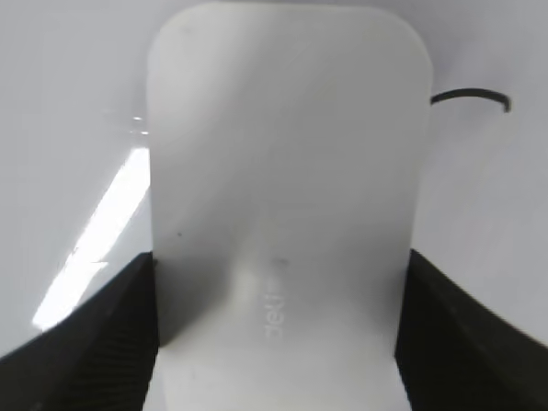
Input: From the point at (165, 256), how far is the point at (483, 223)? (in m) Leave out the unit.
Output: 0.168
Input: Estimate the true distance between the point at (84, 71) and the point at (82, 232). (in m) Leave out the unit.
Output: 0.071
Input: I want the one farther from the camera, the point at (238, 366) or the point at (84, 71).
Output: point at (84, 71)
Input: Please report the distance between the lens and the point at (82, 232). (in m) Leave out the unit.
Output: 0.207
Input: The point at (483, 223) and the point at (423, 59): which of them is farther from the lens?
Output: point at (483, 223)
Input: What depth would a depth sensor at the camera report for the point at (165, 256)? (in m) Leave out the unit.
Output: 0.112
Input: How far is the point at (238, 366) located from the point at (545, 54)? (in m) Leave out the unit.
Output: 0.181
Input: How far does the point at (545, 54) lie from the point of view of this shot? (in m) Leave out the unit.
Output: 0.193
